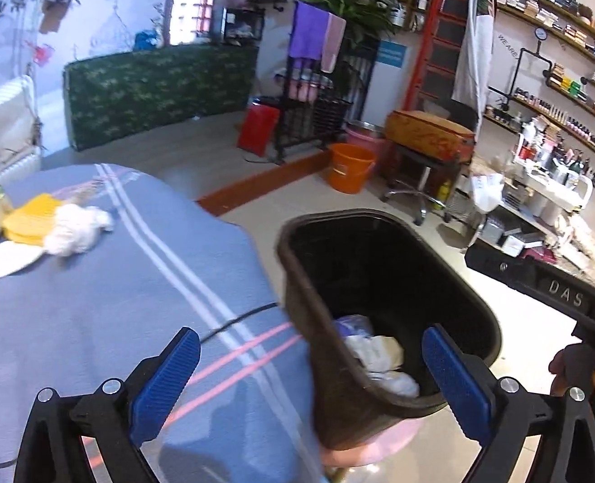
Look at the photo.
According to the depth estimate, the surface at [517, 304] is 1099mm from the camera.
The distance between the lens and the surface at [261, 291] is 223mm.
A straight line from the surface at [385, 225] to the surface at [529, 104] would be 1799mm long.
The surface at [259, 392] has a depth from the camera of 156mm.
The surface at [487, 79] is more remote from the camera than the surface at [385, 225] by 809mm.
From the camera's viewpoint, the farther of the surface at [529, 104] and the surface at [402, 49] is the surface at [402, 49].
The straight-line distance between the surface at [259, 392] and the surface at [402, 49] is 2324mm.
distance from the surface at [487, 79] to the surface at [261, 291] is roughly 1889mm
